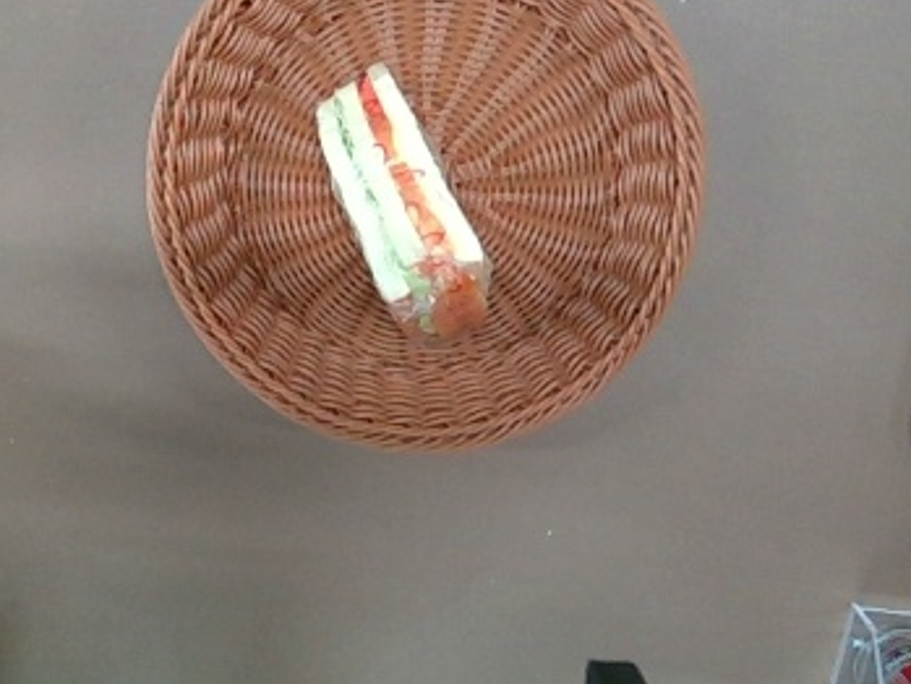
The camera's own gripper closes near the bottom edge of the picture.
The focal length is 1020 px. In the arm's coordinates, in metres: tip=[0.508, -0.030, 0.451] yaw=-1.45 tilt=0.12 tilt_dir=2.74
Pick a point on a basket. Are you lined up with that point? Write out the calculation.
Basket: at (599, 27)
Where the gripper would land: (382, 276)
Gap right in the image ≈ 0.109 m
Gap up in the image ≈ 0.114 m
Image right, in the arm's axes = (cos(yaw), sin(yaw)) = (cos(-1.45), sin(-1.45)) = (0.121, -0.993)
Image up, in the arm's axes = (-sin(yaw), cos(yaw)) = (0.993, 0.121)
Move = gap right · image right + gap up · image up = 0.109 · (0.121, -0.993) + 0.114 · (0.993, 0.121) = (0.126, -0.094) m
New position = tip + move = (0.508, -0.030) + (0.126, -0.094) = (0.634, -0.124) m
Length of the move = √(0.126² + (-0.094)²) = 0.157 m
Lined up (within 0.02 m)? 0.157 ≥ 0.02, so no
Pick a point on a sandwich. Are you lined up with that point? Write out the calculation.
Sandwich: at (398, 199)
Where the gripper would land: (382, 276)
Gap right in the image ≈ 0.007 m
Gap up in the image ≈ 0.033 m
Image right, in the arm's axes = (cos(yaw), sin(yaw)) = (cos(-1.45), sin(-1.45)) = (0.121, -0.993)
Image up, in the arm's axes = (-sin(yaw), cos(yaw)) = (0.993, 0.121)
Move = gap right · image right + gap up · image up = 0.007 · (0.121, -0.993) + 0.033 · (0.993, 0.121) = (0.034, -0.003) m
New position = tip + move = (0.508, -0.030) + (0.034, -0.003) = (0.542, -0.033) m
Length of the move = √(0.034² + (-0.003)²) = 0.034 m
Lined up (within 0.02 m)? 0.034 ≥ 0.02, so no
